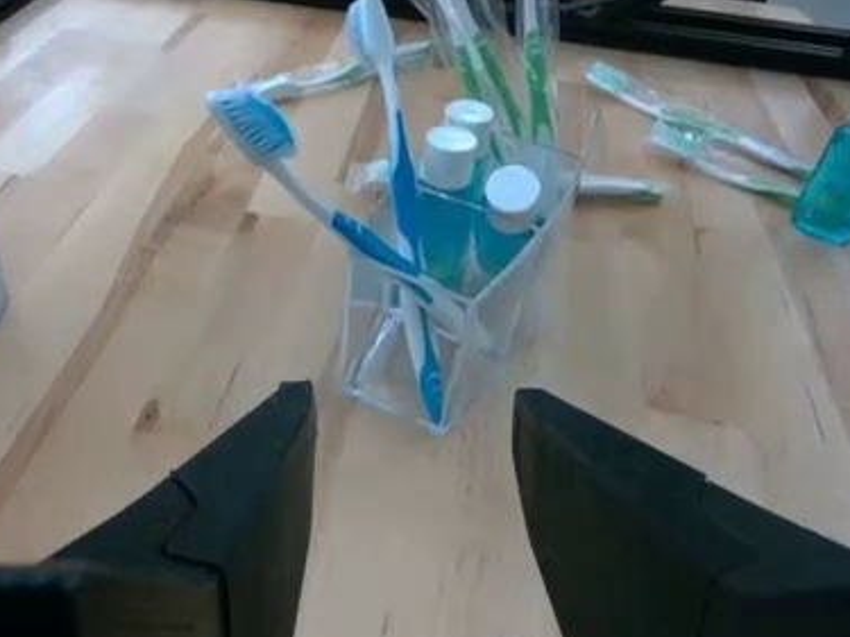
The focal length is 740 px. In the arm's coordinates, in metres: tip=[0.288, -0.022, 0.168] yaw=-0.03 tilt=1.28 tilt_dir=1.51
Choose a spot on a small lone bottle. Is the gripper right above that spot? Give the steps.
Small lone bottle: at (846, 168)
Going straight down, the gripper lands: below the image
Error right in the image ≈ 0.285 m
Error up in the image ≈ 0.302 m
Image right, in the arm's axes = (cos(yaw), sin(yaw)) = (cos(-0.03), sin(-0.03)) = (1.000, -0.030)
Image up, in the arm's axes = (-sin(yaw), cos(yaw)) = (0.030, 1.000)
Move = error right · image right + error up · image up = 0.285 · (1.000, -0.030) + 0.302 · (0.030, 1.000) = (0.294, 0.293) m
Goal = tip + move = (0.288, -0.022) + (0.294, 0.293) = (0.582, 0.271) m
Distance to move = √(0.294² + 0.293²) = 0.415 m
Lined up (within 0.02 m)? 0.415 ≥ 0.02, so no
